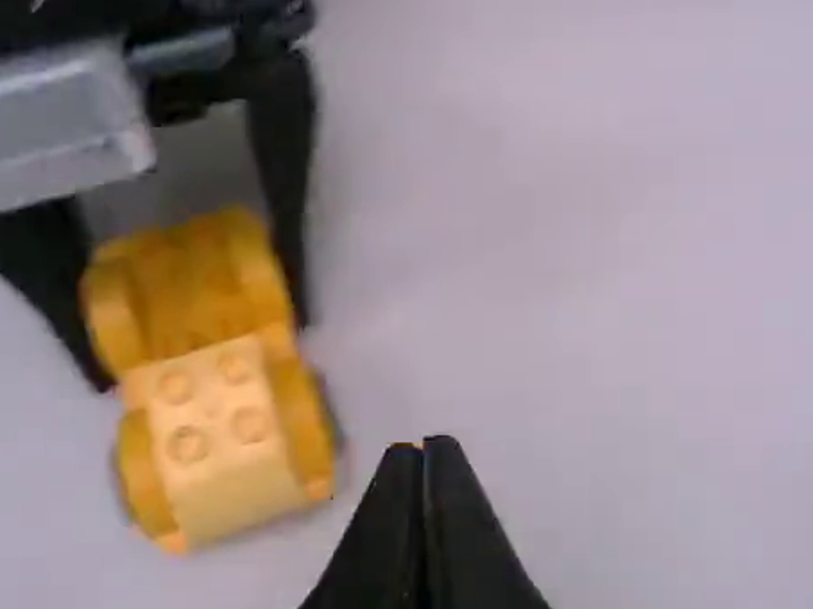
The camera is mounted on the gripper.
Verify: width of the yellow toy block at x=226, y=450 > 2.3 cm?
Yes.

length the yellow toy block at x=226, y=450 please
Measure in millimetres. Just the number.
94

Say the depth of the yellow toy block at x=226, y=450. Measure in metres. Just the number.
0.183

